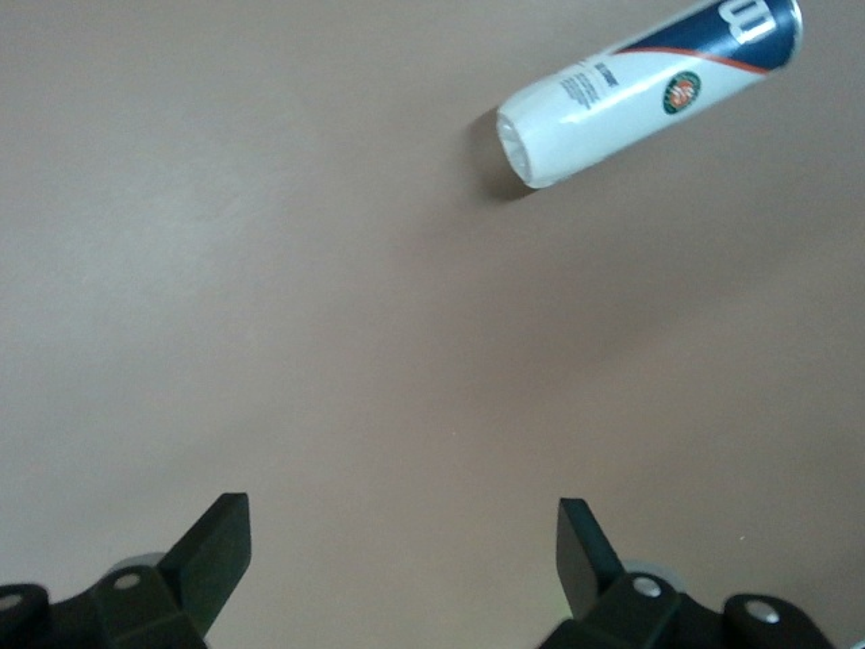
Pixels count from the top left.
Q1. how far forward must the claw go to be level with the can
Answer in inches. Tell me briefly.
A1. Something like 8.8 inches.

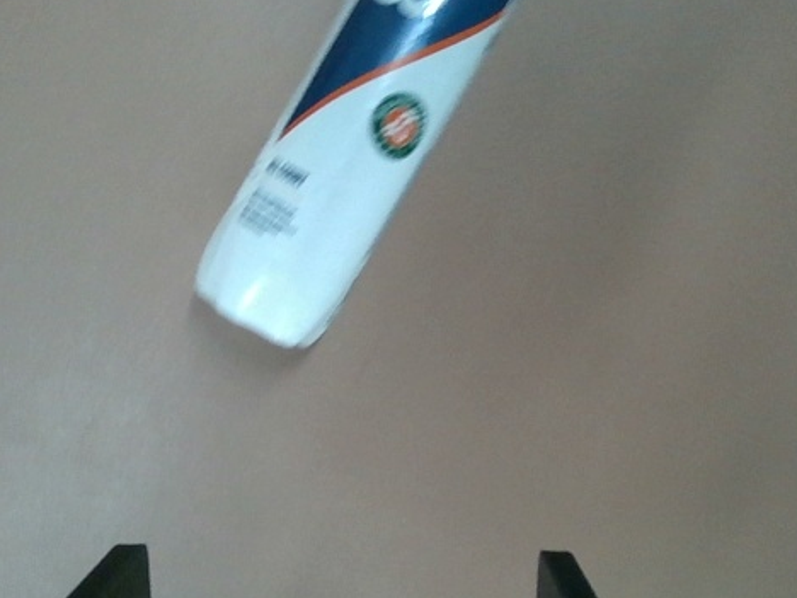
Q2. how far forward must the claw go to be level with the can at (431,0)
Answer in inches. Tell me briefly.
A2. Something like 6.0 inches.

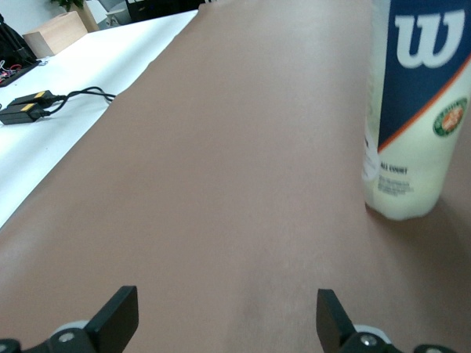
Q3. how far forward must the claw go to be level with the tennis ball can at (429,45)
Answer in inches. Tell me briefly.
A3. Something like 1.3 inches.

